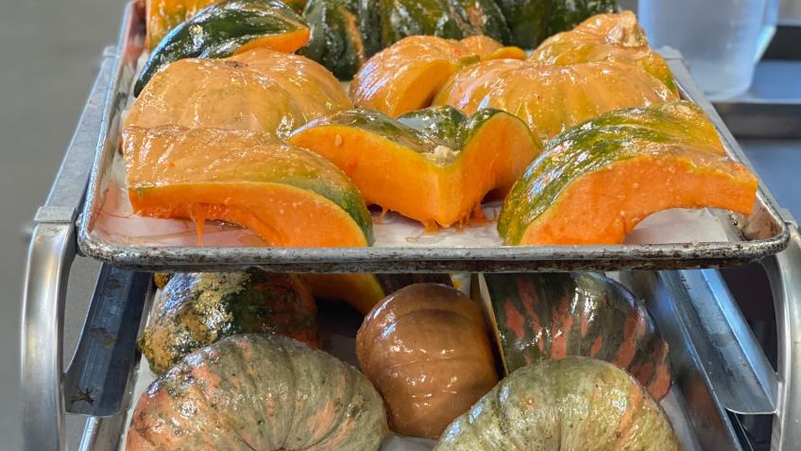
I'd like the real length of the cut squash half seen at (424, 158), please. -> approx. 0.16 m
How far back from the lens is the baking sheet tray seen at (393, 234)? -> approx. 1.37 m
Range to the cut squash half seen at (424, 158)? -> approx. 1.35 m
Any idea how far the baking sheet tray seen at (393, 234) is from the cut squash half seen at (424, 158)? -> approx. 0.06 m
